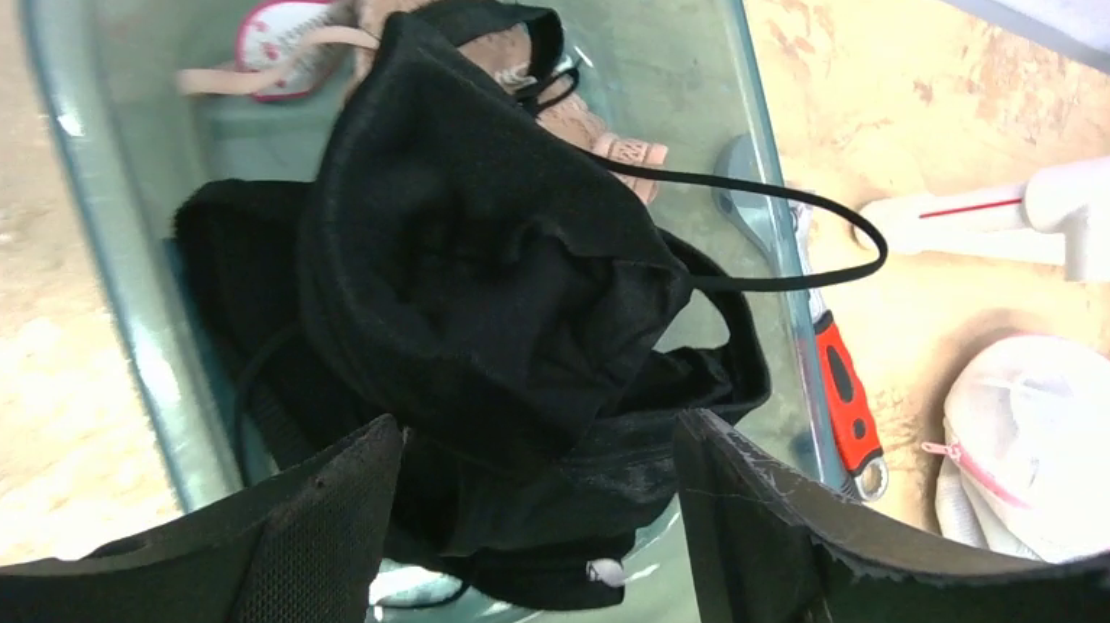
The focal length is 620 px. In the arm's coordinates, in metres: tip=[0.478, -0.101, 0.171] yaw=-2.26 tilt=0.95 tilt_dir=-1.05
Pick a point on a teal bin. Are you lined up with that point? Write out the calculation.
Teal bin: at (129, 23)
Spot straight below the gripper: (506, 410)
Offset right in the picture ≈ -0.112 m
Offset up in the picture ≈ 0.140 m
Picture right, in the arm's axes = (cos(yaw), sin(yaw)) = (cos(-2.26), sin(-2.26)) = (-0.636, -0.772)
Picture up, in the arm's axes = (-sin(yaw), cos(yaw)) = (0.772, -0.636)
Move = offset right × picture right + offset up × picture up = -0.112 × (-0.636, -0.772) + 0.140 × (0.772, -0.636) = (0.179, -0.003) m
New position = tip + move = (0.478, -0.101) + (0.179, -0.003) = (0.657, -0.104) m
Distance to move = √(0.179² + (-0.003)²) = 0.179 m
Lined up (within 0.02 m)? 0.179 ≥ 0.02, so no
